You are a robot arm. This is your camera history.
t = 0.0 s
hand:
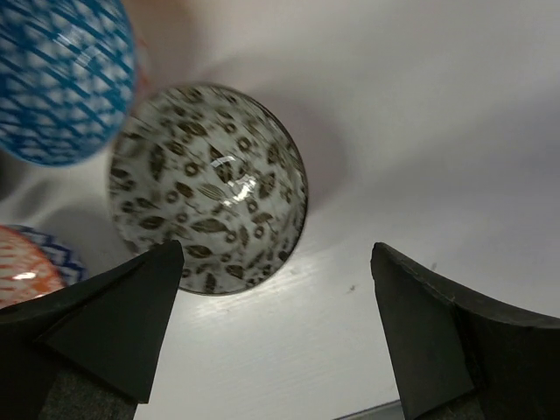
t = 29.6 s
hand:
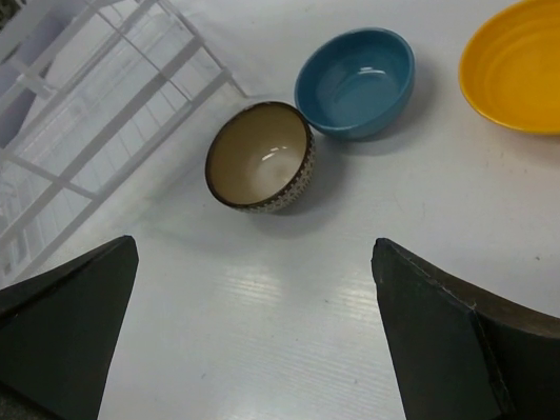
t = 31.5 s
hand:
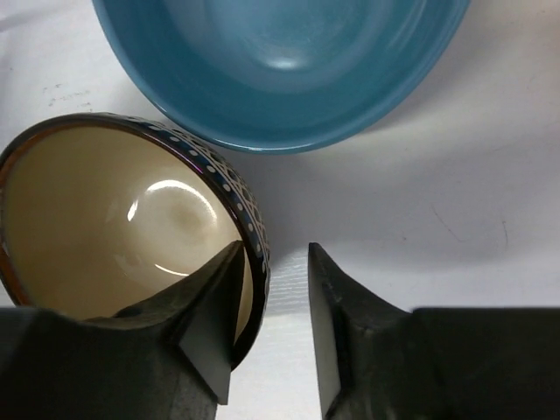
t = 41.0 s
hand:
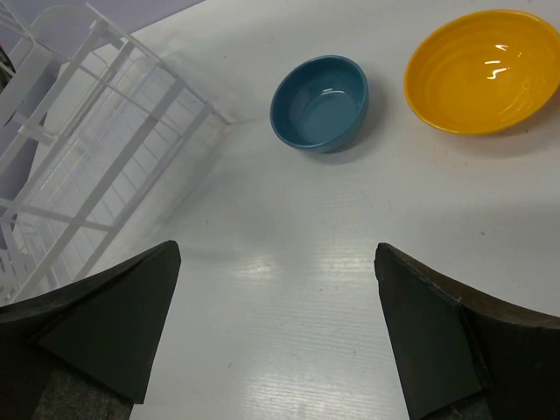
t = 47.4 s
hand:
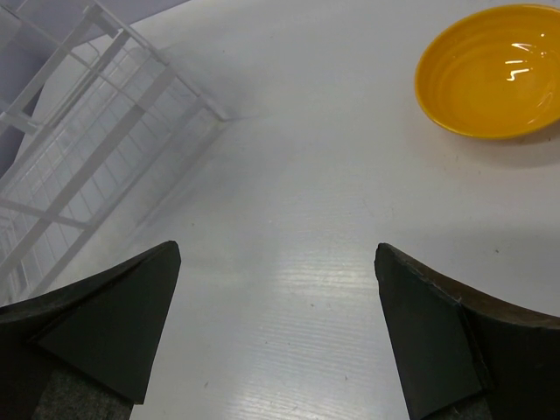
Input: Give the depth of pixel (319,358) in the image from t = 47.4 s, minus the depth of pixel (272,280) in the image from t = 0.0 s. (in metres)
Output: 0.060
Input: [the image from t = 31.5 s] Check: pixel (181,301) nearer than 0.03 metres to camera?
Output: Nope
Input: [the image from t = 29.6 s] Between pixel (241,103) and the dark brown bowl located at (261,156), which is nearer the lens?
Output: dark brown bowl located at (261,156)
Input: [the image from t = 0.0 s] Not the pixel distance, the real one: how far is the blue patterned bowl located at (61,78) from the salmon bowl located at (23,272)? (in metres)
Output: 0.156
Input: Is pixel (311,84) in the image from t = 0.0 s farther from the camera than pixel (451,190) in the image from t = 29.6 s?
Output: Nope
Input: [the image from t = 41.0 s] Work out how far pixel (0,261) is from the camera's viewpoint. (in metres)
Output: 0.537
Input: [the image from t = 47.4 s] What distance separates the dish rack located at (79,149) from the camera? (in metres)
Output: 0.597
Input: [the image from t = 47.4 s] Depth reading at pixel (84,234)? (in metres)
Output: 0.478
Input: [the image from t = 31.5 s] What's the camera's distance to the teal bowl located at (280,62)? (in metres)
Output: 0.135
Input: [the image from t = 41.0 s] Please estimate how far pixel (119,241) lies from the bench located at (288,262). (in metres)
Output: 0.298
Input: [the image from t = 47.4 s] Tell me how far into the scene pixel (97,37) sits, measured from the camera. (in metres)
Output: 0.709
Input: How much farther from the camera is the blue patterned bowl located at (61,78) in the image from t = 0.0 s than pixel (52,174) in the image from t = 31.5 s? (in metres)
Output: 0.112
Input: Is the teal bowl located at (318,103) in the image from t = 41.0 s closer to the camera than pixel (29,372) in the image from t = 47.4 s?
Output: Nope
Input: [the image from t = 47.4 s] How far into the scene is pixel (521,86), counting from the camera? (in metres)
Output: 0.294
